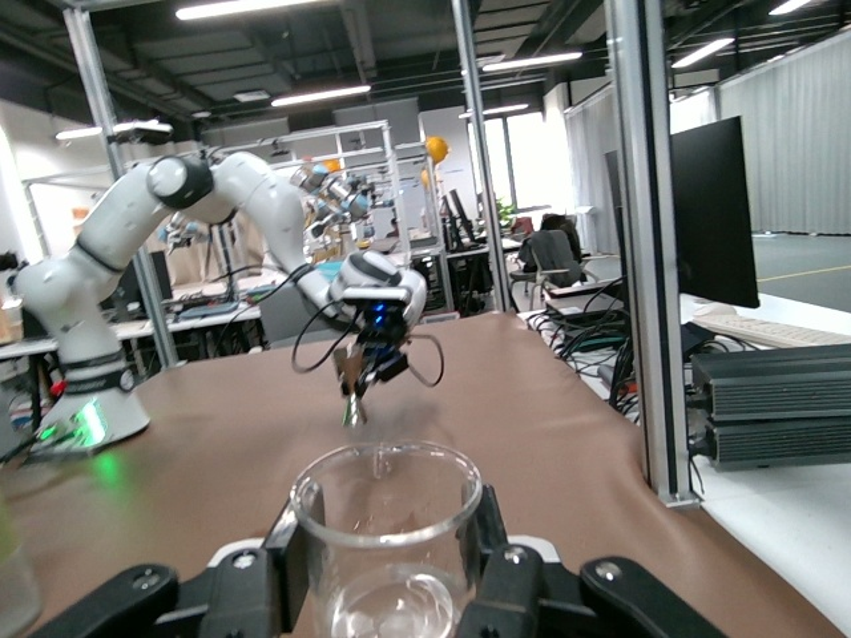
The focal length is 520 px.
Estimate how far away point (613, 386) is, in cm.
89.9
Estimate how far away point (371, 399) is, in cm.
110.6
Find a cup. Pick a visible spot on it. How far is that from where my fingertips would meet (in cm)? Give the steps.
Where the fingertips would meet: at (394, 508), depth ≈ 16.4 cm
Cup: at (386, 511), depth ≈ 15.7 cm
Ahead = object depth - fingertip depth = 15.7 - 16.4 = -0.7 cm
Right of the fingertips ≈ -0.2 cm
Down from the fingertips ≈ -0.2 cm
Distance = √(ahead² + right² + down²) = √((-0.7)² + (-0.2)² + (-0.2)²) = 0.8 cm
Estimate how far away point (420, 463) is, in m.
0.154
